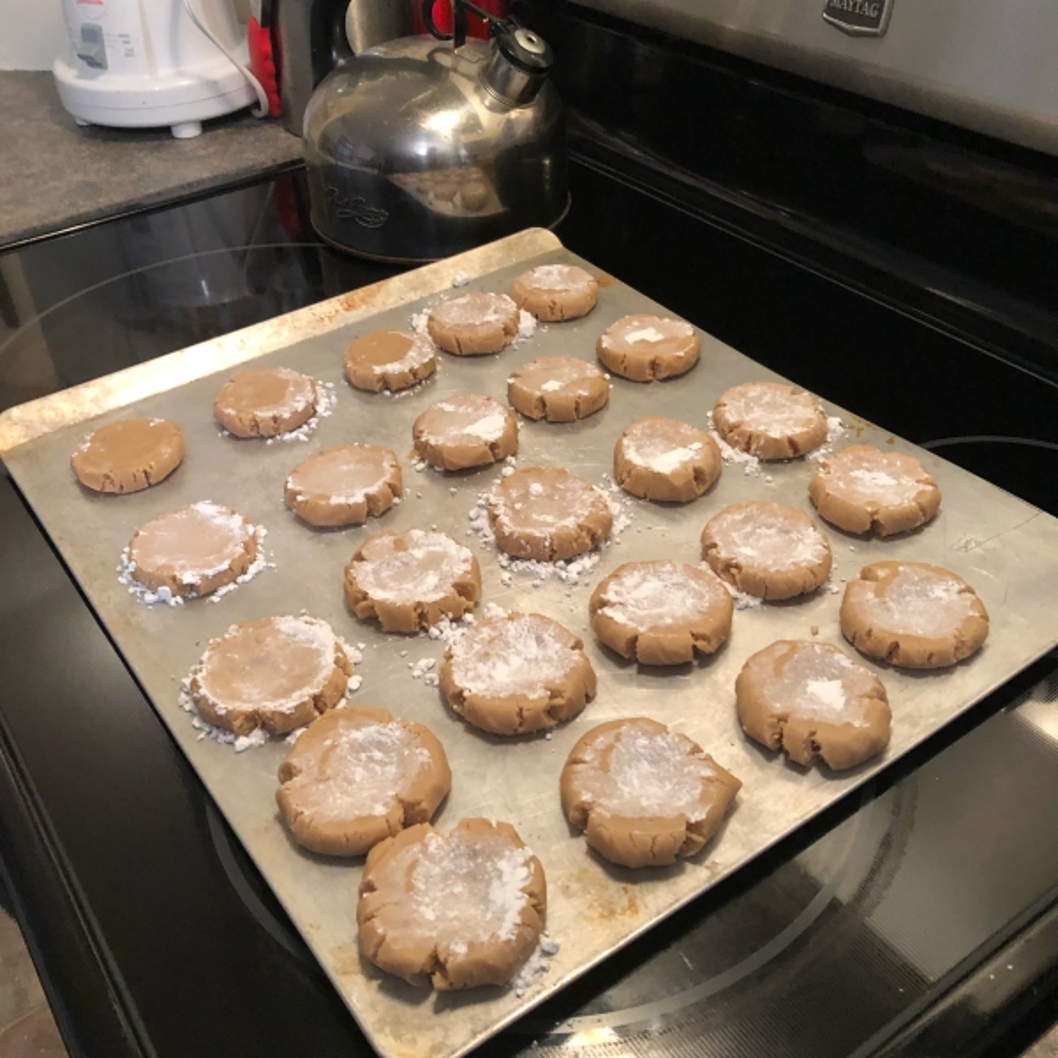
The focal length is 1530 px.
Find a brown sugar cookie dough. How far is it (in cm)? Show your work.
Location: (452, 905)
Opposite edges: (357, 919), (545, 891)
Apparent size = √((545 - 357)² + (919 - 891)²) = 190 px
Physical size ≈ 6.0 cm
Distance from the camera = focal length × physical size / apparent size = 1530 × 6.0 / 190 = 48.3 cm
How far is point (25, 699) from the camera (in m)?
0.560
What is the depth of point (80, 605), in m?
0.613
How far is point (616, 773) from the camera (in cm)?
52.4
